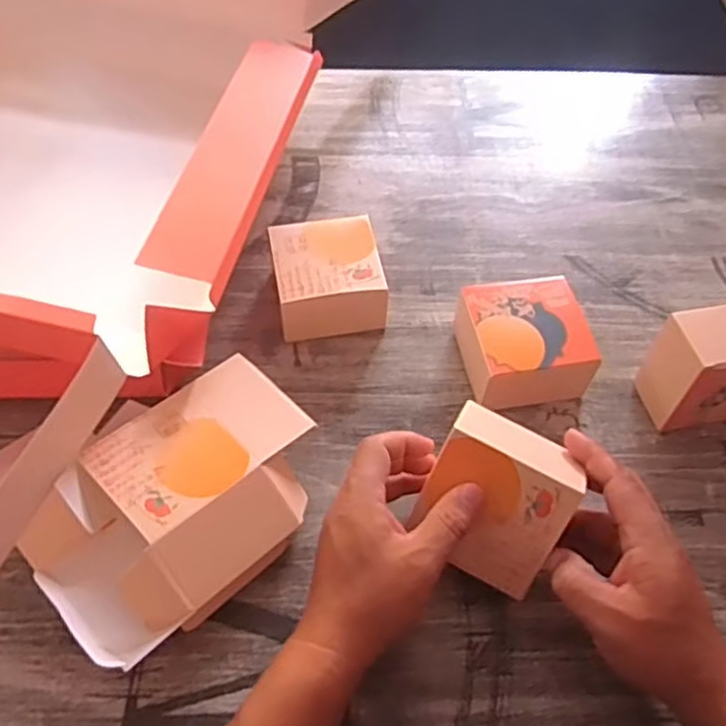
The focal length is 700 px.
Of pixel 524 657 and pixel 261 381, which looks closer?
pixel 524 657

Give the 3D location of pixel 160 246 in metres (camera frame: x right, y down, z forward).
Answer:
(-0.145, -0.083, 0.509)

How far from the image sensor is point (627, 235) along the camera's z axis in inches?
26.22

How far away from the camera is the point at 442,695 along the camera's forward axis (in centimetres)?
43.2

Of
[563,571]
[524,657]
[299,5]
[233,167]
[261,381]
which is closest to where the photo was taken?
[563,571]

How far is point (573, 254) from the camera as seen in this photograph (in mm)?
651

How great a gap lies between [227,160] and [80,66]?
238 millimetres

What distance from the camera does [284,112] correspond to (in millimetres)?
613

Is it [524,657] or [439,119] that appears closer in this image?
[524,657]

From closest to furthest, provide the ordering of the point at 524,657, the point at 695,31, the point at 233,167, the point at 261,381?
1. the point at 524,657
2. the point at 261,381
3. the point at 233,167
4. the point at 695,31

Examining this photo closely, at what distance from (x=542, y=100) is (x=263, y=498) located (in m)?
0.563

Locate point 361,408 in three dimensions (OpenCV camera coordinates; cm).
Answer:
(-0.1, 3.6, 55.1)

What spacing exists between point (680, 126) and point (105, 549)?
698 millimetres

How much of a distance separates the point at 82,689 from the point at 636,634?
0.327 m

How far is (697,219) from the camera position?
0.683 metres

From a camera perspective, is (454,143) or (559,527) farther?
(454,143)

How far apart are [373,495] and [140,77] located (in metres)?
0.497

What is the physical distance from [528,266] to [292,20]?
33.6cm

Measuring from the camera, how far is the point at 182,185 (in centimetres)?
54.6

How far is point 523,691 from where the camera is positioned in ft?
1.422

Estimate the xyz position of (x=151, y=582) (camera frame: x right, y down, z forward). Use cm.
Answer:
(-12.6, 13.1, 42.0)

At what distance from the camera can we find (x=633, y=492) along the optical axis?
0.409 meters

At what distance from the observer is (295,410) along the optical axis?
501 mm
